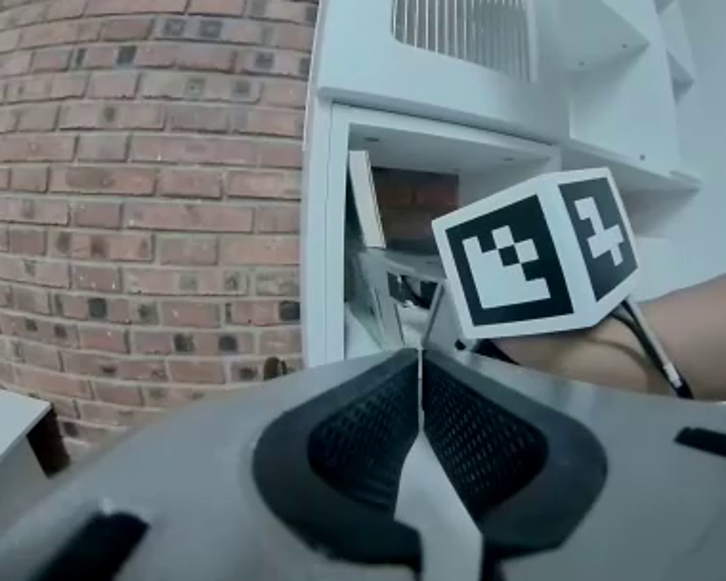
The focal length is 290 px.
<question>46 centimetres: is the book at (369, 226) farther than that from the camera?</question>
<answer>Nope</answer>
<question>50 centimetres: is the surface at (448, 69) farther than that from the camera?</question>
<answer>Nope</answer>
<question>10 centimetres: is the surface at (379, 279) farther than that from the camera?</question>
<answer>Yep</answer>
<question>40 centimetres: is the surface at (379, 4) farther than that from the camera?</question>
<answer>Nope</answer>
